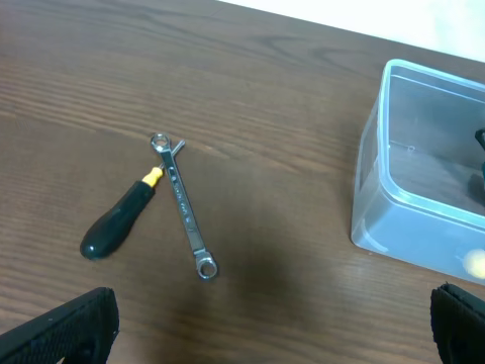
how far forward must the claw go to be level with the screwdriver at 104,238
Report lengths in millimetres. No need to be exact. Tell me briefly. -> Approx. 139 mm.
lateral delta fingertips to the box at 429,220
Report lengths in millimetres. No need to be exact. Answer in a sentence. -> It's 108 mm right.
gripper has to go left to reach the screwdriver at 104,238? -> yes
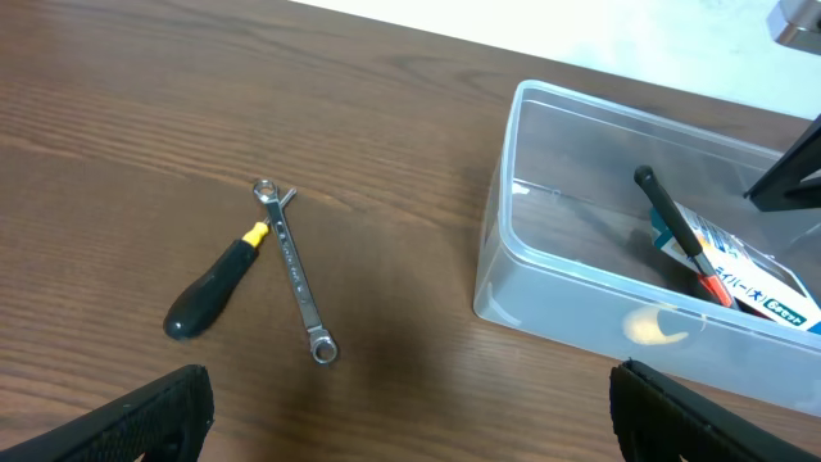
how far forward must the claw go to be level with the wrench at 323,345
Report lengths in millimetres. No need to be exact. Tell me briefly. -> Approx. 142 mm.
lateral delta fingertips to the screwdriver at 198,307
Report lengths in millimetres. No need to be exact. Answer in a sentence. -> It's 135 mm left.
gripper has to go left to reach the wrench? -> yes
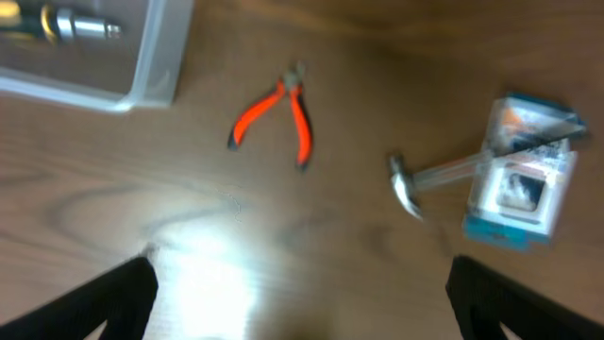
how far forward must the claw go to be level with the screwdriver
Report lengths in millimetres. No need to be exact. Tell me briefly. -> Approx. 233 mm.
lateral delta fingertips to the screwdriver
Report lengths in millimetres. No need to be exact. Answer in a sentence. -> It's 248 mm left.
